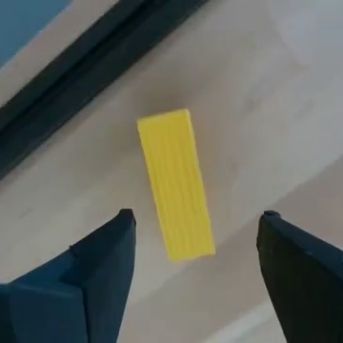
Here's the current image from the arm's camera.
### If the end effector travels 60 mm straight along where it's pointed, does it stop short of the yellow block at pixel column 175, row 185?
no

